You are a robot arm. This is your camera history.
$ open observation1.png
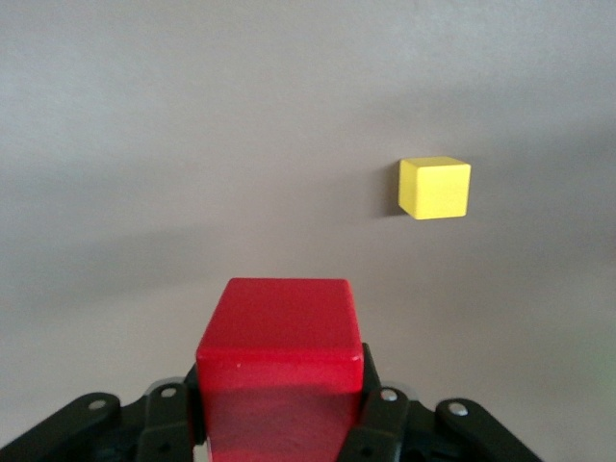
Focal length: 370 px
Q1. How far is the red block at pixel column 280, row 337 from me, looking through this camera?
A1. 11.8 cm.

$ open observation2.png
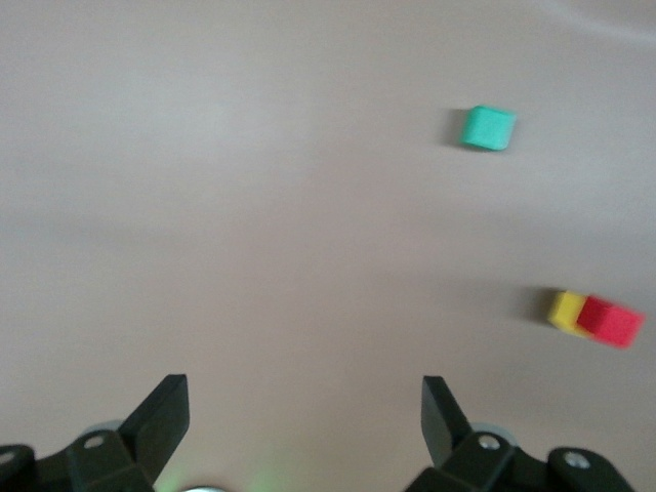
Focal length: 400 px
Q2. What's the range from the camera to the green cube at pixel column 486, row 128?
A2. 51.7 cm.

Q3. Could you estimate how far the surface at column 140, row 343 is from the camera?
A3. 66.7 cm.

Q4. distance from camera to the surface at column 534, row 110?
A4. 55.5 cm.

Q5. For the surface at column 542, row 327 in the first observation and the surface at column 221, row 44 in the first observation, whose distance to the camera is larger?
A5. The surface at column 542, row 327 in the first observation.

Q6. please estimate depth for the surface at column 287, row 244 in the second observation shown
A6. 61.7 cm.

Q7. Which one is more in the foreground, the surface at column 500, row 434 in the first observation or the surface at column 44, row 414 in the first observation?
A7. The surface at column 500, row 434 in the first observation.

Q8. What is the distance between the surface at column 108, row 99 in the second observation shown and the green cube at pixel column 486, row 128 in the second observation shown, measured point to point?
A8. 54.1 cm.

